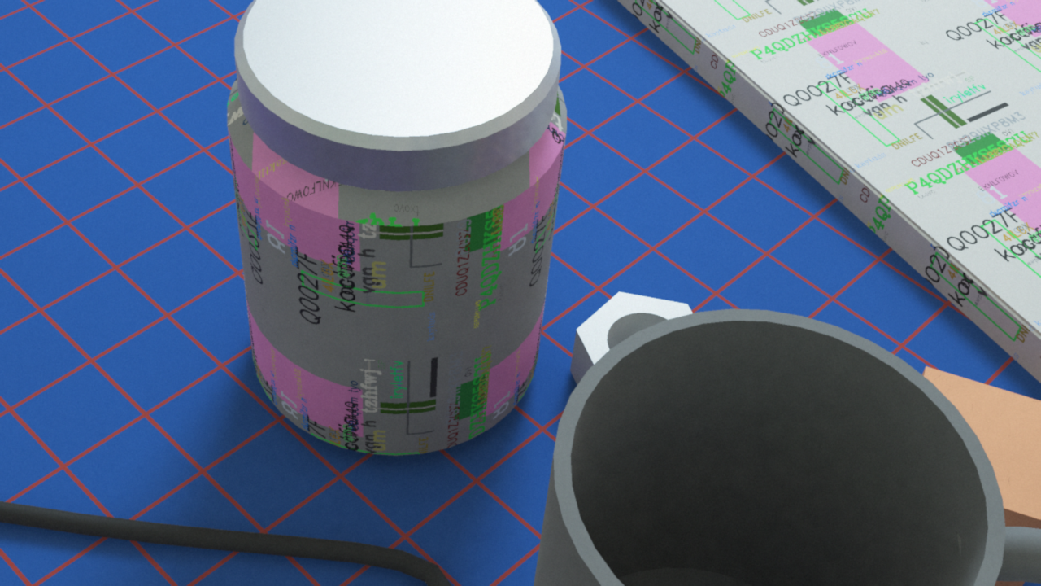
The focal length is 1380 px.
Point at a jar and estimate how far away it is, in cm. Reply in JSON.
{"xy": [396, 211], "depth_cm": 28.4}
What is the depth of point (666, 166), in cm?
43.2
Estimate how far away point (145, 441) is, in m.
0.347
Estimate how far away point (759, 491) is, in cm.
30.2
